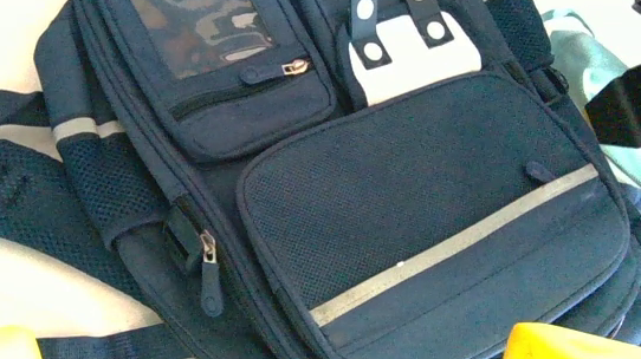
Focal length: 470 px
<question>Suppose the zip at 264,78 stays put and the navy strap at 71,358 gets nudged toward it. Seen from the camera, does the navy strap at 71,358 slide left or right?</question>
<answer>right</answer>
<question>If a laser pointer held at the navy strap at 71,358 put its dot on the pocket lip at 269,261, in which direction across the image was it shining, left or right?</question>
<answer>right</answer>
